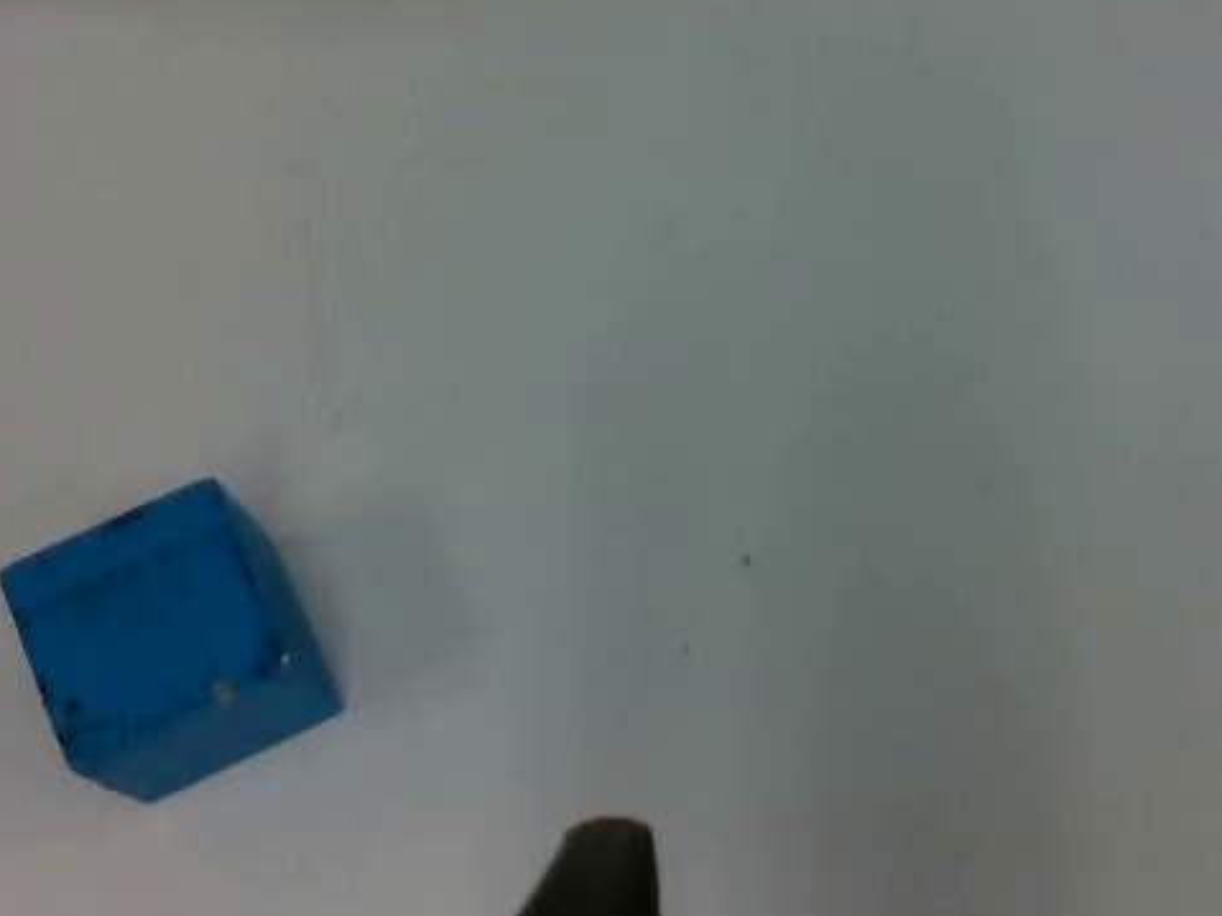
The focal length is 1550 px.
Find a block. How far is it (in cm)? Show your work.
Position in the image: (164, 641)
Endpoints: (111, 520), (223, 769)
Size in pixels = √((223 - 111)² + (769 - 520)²) = 273 px
Actual size ≈ 6.4 cm
Depth = focal length · actual size / size in pixels = 1550 · 6.4 / 273 = 36.3 cm
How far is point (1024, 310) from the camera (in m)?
0.411
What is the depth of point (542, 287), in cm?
41.4
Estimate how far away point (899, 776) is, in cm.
37.2
